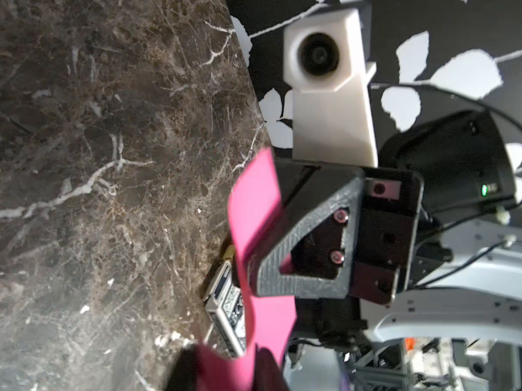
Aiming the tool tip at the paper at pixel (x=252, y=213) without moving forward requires 0.4 inches to the right and 1.2 inches up.
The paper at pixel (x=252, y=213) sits 4.4 inches from the camera.
